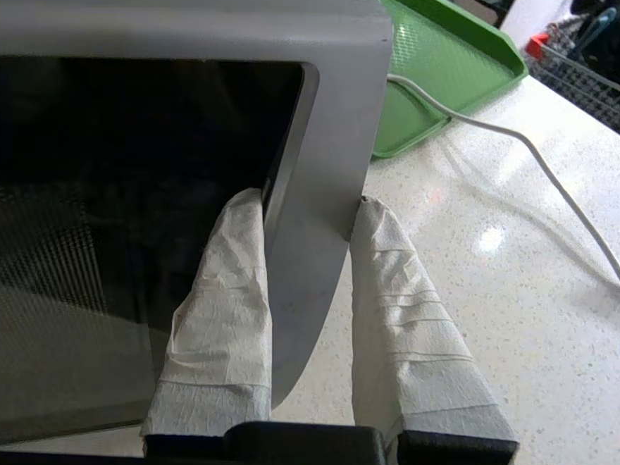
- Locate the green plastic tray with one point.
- x=430, y=69
